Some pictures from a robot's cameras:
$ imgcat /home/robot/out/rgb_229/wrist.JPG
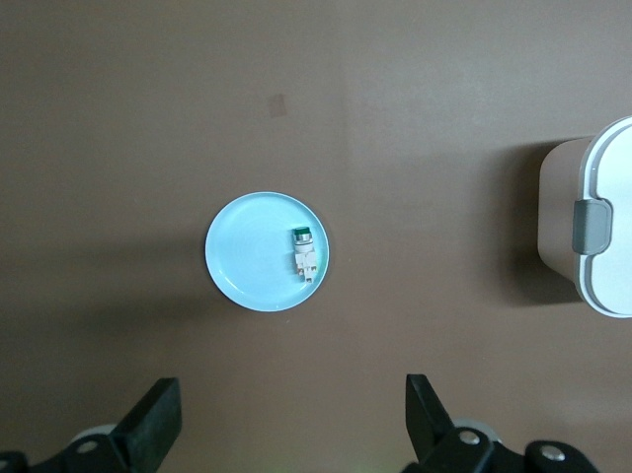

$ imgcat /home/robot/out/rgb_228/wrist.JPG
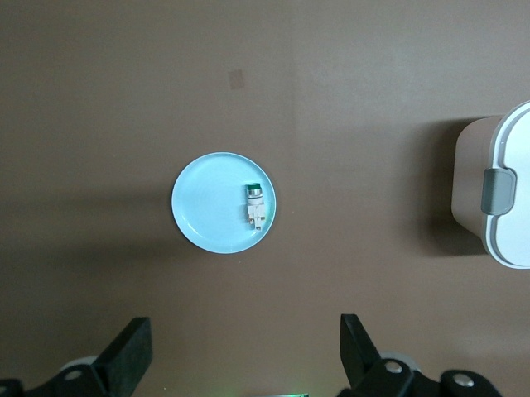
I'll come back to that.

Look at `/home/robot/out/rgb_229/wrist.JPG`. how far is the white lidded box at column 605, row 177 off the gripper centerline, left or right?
About 13.1 inches to the right.
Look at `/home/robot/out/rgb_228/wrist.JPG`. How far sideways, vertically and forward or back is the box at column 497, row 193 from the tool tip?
Go 12.8 inches to the right, 1.9 inches up and 10.9 inches forward.
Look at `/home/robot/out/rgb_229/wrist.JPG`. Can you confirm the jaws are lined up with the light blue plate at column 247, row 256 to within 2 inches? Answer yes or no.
no
